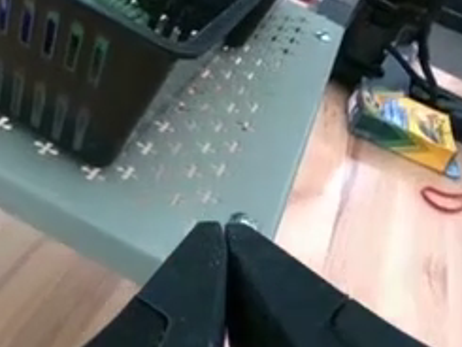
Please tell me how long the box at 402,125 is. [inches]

4.3 inches

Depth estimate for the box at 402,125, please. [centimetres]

57.3 centimetres

